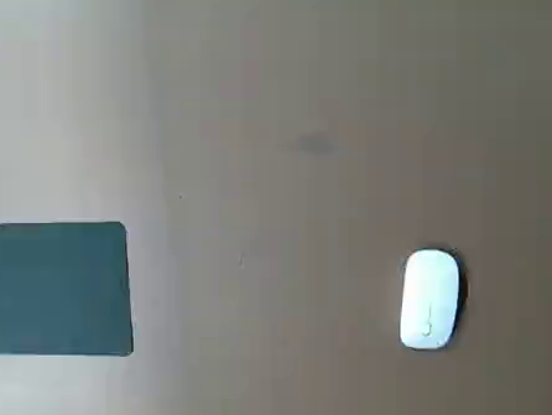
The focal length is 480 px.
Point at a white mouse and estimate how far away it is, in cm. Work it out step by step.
Location: (430, 304)
Edge pixels: (426, 348), (435, 249)
Apparent span = sqrt((435 - 426)^2 + (348 - 249)^2) = 99 px
Physical span: about 11.1 cm
Distance from the camera = focal length * physical span / apparent span = 480 * 11.1 / 99 = 53.8 cm
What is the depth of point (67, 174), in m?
0.56
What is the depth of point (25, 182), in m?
0.56
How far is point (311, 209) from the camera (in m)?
0.54
